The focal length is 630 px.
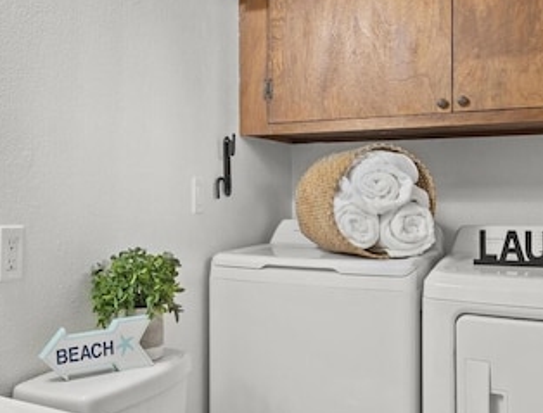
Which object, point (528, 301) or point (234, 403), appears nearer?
point (528, 301)

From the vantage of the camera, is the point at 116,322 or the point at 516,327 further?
the point at 516,327

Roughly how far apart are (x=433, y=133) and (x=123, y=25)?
1135 mm

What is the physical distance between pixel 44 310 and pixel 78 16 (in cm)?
69

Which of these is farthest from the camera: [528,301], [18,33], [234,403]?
[234,403]

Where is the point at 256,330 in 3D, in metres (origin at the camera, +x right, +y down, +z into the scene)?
(-0.05, 0.37, 1.88)

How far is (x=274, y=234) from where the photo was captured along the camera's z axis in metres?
2.40

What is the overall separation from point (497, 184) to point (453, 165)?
0.17m

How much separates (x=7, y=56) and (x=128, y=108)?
0.39 m

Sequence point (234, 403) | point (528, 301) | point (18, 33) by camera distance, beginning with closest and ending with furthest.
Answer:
1. point (18, 33)
2. point (528, 301)
3. point (234, 403)

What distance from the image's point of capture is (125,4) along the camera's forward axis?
5.38ft

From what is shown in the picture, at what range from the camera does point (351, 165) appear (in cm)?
183

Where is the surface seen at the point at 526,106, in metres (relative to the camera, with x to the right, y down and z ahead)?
(0.73, -0.29, 1.85)

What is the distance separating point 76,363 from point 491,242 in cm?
147

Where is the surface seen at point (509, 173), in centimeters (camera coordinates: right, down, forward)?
(84, -12, 226)

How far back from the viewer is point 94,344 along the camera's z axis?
1306mm

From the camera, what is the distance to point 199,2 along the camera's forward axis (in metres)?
1.98

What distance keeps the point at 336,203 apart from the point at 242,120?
55 cm

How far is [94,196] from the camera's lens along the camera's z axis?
1527 mm

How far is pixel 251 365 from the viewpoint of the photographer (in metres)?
1.89

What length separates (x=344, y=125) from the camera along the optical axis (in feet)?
6.80

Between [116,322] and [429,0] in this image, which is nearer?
[116,322]

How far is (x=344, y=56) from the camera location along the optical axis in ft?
6.76
